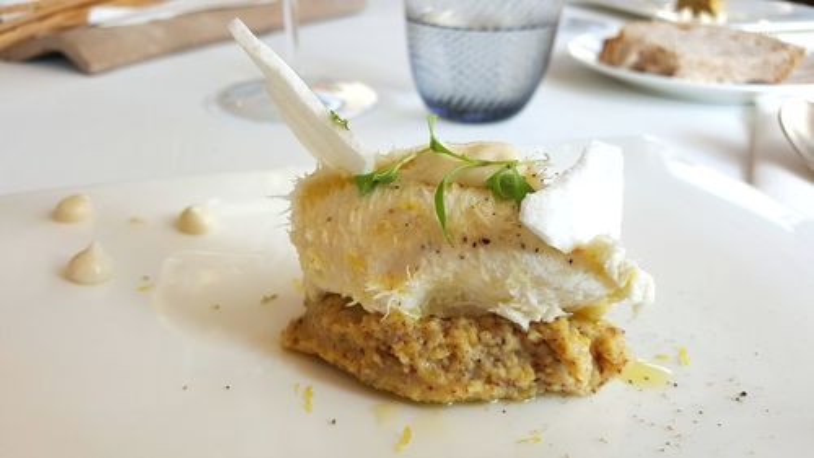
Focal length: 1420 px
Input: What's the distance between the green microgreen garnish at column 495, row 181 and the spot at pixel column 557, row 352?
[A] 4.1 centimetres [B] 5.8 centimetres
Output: A
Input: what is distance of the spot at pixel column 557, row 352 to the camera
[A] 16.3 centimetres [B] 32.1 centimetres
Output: B
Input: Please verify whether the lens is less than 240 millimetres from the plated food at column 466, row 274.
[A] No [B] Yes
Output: A
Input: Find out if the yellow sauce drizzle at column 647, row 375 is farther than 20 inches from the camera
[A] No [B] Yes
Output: A
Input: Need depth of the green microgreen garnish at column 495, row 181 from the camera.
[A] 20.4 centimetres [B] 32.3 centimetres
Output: B
